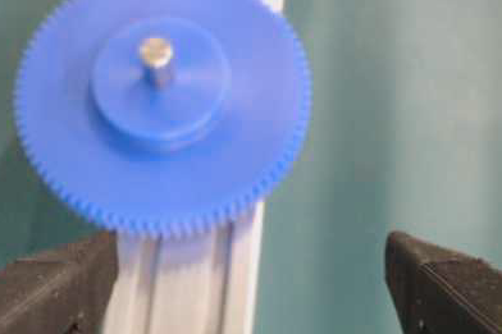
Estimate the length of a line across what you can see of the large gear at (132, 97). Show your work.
Physical span ~ 12.6 cm
Edge pixels: (17, 81), (306, 123)
Span in pixels = sqrt((306 - 17)**2 + (123 - 81)**2) = 292 px
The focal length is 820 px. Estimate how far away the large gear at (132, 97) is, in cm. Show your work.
Distance = focal length * physical span / span in pixels = 820 * 12.6 / 292 = 35.4 cm
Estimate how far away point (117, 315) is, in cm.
34.6
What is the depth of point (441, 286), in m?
0.130
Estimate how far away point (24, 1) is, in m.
0.427
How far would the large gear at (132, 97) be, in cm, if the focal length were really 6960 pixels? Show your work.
Distance = focal length * physical span / span in pixels = 6960 * 12.6 / 292 = 300.3 cm
